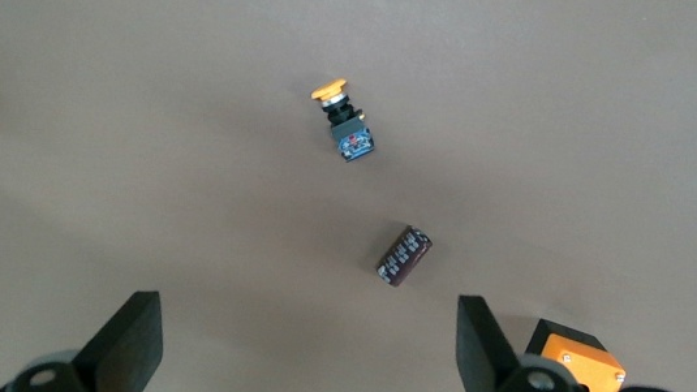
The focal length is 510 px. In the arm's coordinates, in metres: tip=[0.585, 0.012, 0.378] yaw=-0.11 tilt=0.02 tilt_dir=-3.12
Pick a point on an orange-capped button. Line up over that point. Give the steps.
Orange-capped button: pixel (344, 120)
Going straight down, the gripper lands at: (340, 142)
Error right in the image ~ 0.004 m
Error up in the image ~ 0.023 m
Image right, in the arm's axes = (cos(yaw), sin(yaw)) = (cos(-0.11), sin(-0.11)) = (0.994, -0.110)
Image up, in the arm's axes = (-sin(yaw), cos(yaw)) = (0.110, 0.994)
Move = error right * image right + error up * image up = 0.004 * (0.994, -0.110) + 0.023 * (0.110, 0.994) = (0.007, 0.022) m
Goal = tip + move = (0.585, 0.012) + (0.007, 0.022) = (0.592, 0.034) m
Length of the move = sqrt(0.007**2 + 0.022**2) = 0.023 m
Already lined up (within 0.02 m)? 0.023 >= 0.02, so no
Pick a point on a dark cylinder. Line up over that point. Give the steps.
Dark cylinder: pixel (404, 254)
Going straight down, the gripper lands at: (340, 142)
Error right in the image ~ 0.066 m
Error up in the image ~ -0.122 m
Image right, in the arm's axes = (cos(yaw), sin(yaw)) = (cos(-0.11), sin(-0.11)) = (0.994, -0.110)
Image up, in the arm's axes = (-sin(yaw), cos(yaw)) = (0.110, 0.994)
Move = error right * image right + error up * image up = 0.066 * (0.994, -0.110) + (-0.122) * (0.110, 0.994) = (0.052, -0.129) m
Goal = tip + move = (0.585, 0.012) + (0.052, -0.129) = (0.637, -0.117) m
Length of the move = sqrt(0.052**2 + (-0.129)**2) = 0.139 m
Already lined up (within 0.02 m)? 0.139 >= 0.02, so no
